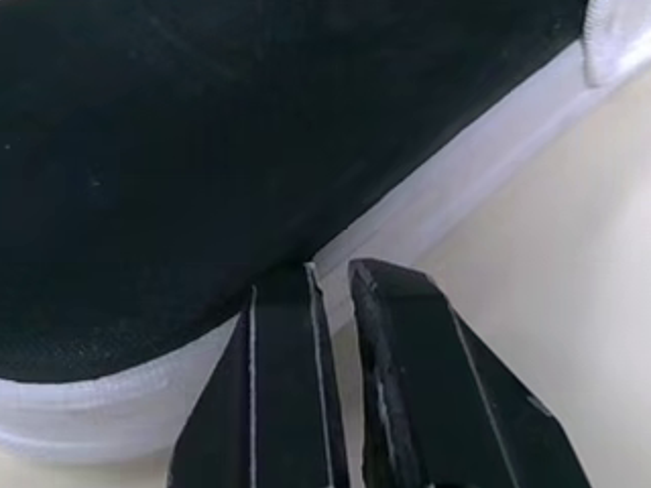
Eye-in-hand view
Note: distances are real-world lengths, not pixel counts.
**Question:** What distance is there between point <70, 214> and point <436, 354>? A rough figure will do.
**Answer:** That's roughly 5 centimetres.

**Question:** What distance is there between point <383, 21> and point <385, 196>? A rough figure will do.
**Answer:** That's roughly 3 centimetres.

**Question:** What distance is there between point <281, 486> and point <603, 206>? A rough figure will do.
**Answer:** That's roughly 9 centimetres.

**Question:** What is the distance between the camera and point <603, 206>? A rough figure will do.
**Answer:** 13 centimetres, roughly.

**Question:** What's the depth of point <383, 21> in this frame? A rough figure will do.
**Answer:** Somewhere near 12 centimetres.

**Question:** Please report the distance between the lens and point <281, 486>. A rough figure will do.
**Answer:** 6 centimetres.

